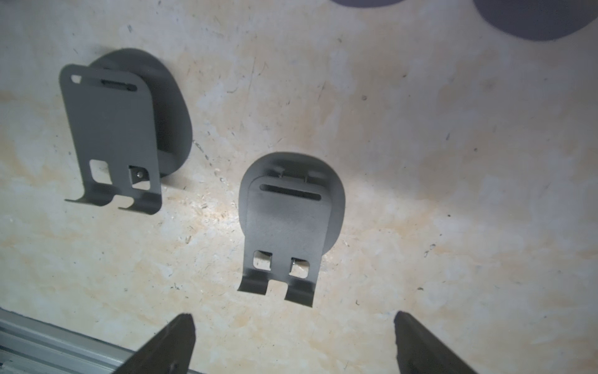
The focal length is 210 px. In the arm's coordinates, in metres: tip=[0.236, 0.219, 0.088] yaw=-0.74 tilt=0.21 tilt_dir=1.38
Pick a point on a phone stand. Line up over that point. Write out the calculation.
Phone stand: at (287, 226)
Spot straight below the gripper: (305, 247)
Offset right in the image ≈ -0.014 m
Offset up in the image ≈ 0.016 m
Image right, in the arm's axes = (cos(yaw), sin(yaw)) = (cos(-0.74), sin(-0.74)) = (0.738, -0.674)
Image up, in the arm's axes = (-sin(yaw), cos(yaw)) = (0.674, 0.738)
Move = offset right · image right + offset up · image up = -0.014 · (0.738, -0.674) + 0.016 · (0.674, 0.738) = (0.000, 0.021) m
Target = tip + move = (0.236, 0.219) + (0.000, 0.021) = (0.236, 0.240) m
Distance to move = √(0.000² + 0.021²) = 0.021 m
Lined up to begin with (within 0.02 m)? 0.021 ≥ 0.02, so no
